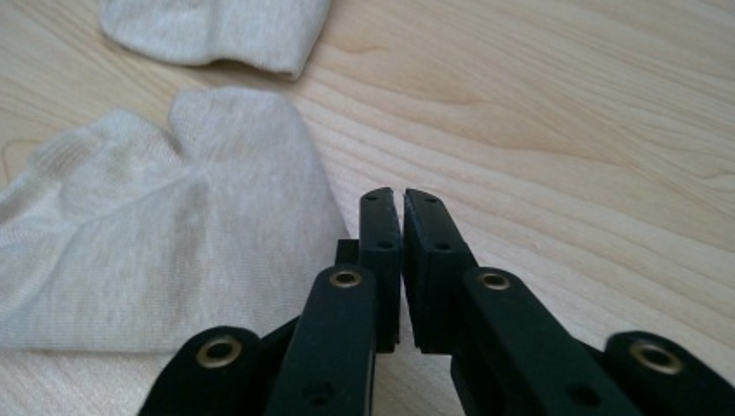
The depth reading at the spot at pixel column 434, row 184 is 5.4 inches.
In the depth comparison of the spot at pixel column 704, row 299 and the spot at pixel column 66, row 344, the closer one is the spot at pixel column 66, row 344.
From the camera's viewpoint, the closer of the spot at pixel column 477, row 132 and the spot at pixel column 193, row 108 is the spot at pixel column 193, row 108.
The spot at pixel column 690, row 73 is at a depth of 7.2 inches.
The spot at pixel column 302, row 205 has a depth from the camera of 4.4 inches.
